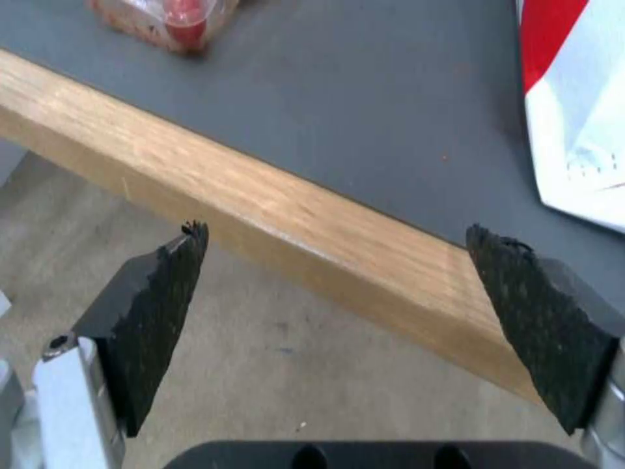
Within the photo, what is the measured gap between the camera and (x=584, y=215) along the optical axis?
5.90 inches

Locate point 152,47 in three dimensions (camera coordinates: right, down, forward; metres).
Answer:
(-0.107, -0.092, 0.208)

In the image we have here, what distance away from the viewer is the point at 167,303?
107 millimetres

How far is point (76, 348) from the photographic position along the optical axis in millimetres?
75

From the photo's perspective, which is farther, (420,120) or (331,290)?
(420,120)

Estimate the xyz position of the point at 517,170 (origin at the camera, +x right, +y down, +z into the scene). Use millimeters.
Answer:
(112, -26, 172)

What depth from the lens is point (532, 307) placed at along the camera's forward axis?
0.093 metres

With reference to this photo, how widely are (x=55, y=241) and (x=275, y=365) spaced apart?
740mm

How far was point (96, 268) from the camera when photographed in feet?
3.080

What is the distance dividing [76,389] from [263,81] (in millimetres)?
168

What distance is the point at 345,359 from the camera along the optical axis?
2.861 feet

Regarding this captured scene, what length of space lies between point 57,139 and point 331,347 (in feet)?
2.592

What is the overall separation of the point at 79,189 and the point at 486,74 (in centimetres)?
124.3

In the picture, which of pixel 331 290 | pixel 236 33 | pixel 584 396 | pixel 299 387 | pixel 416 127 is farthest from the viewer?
pixel 299 387

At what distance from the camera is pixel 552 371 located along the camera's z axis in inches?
3.38

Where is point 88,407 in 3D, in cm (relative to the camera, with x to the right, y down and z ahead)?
(-4.8, 2.8, 6.7)

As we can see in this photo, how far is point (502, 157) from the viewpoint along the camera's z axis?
0.579ft

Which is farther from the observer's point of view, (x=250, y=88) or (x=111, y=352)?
(x=250, y=88)

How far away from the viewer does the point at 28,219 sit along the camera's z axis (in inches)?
38.63

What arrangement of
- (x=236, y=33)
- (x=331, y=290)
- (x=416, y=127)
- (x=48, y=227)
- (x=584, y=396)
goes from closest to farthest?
1. (x=584, y=396)
2. (x=331, y=290)
3. (x=416, y=127)
4. (x=236, y=33)
5. (x=48, y=227)

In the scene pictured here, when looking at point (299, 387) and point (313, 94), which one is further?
point (299, 387)

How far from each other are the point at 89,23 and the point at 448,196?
24.5cm

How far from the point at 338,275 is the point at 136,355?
78 millimetres
